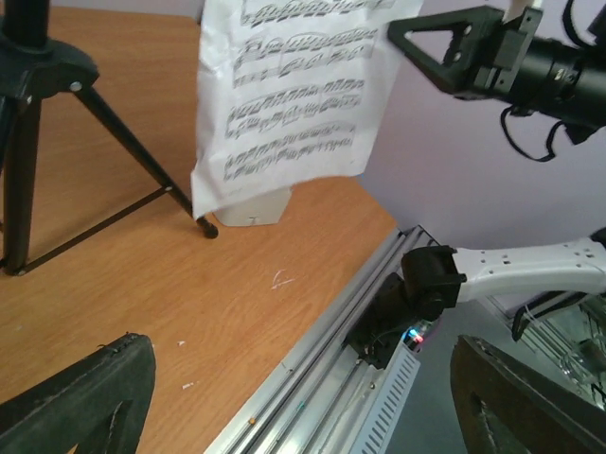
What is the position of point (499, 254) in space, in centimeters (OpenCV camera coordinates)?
(27.0, 4.1, 49.8)

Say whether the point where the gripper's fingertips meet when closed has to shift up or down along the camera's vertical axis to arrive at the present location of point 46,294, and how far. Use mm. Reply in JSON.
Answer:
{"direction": "down", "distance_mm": 36}

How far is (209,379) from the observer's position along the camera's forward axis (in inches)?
15.65

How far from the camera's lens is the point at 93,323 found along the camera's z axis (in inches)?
14.57

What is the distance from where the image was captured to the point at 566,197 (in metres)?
0.676

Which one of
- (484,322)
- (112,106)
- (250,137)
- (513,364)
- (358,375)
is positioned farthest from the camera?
(484,322)

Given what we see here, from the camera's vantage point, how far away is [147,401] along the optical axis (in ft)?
0.309

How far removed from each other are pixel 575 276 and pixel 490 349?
0.494m

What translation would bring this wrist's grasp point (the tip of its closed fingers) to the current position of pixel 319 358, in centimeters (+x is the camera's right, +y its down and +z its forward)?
(2.5, 14.5, 39.5)

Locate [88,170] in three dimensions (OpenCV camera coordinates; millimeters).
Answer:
(-273, -69, 475)

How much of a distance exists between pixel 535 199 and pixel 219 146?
653 millimetres

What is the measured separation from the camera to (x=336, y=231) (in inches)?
26.53

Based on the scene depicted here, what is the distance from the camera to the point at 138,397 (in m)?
0.088

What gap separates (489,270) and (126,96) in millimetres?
603

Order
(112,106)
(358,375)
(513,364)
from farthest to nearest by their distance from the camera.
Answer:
(112,106)
(358,375)
(513,364)

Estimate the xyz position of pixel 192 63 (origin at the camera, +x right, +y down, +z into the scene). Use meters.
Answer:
(-0.221, -0.331, 0.760)

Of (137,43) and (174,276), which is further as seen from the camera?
(137,43)

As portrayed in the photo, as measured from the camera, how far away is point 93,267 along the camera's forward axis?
40.4cm

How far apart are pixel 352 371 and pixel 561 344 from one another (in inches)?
25.00

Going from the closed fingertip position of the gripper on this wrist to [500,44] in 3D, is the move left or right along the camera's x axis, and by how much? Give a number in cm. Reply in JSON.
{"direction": "right", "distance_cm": 15.1}

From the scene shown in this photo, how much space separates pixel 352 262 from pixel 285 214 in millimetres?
144

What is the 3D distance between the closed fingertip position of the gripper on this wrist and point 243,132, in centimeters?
24.8

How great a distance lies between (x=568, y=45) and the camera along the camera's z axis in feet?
0.977

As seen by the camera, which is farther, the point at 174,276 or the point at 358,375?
the point at 358,375

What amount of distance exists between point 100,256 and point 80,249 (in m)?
0.023

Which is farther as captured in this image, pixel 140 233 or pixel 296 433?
pixel 140 233

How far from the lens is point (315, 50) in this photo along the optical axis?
296 mm
